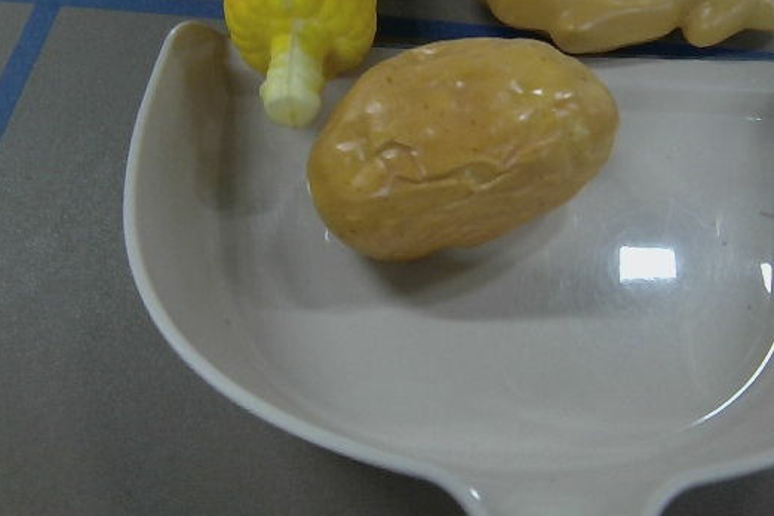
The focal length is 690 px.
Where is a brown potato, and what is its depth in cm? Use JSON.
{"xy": [463, 138], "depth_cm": 18.9}
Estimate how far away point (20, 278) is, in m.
0.22
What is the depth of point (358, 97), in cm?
20.0
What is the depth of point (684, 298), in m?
0.22
